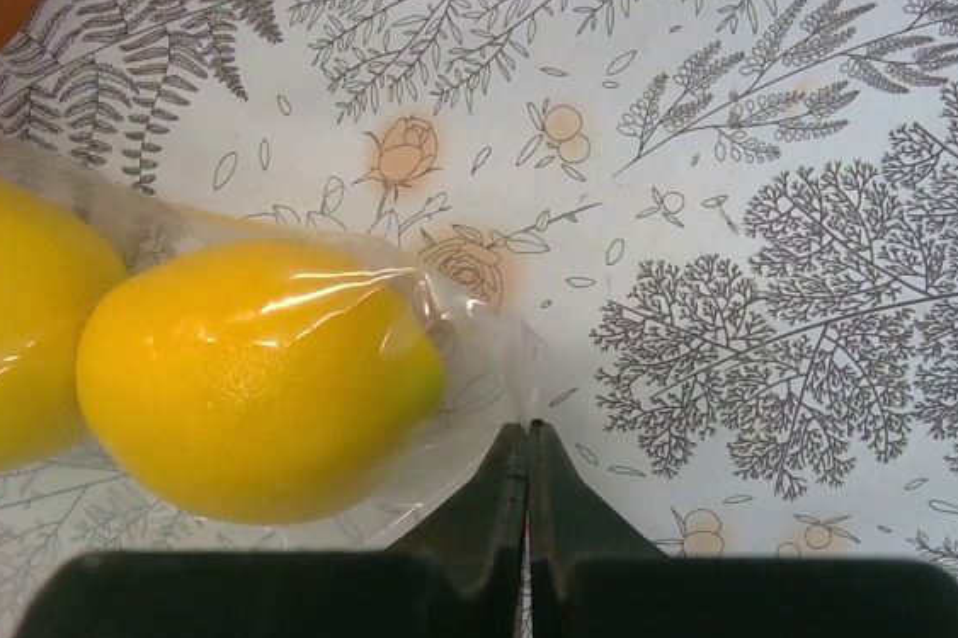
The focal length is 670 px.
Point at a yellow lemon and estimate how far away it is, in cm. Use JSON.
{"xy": [51, 266], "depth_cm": 15.8}
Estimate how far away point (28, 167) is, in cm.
20.4
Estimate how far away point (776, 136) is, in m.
0.173
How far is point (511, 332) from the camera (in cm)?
18.5
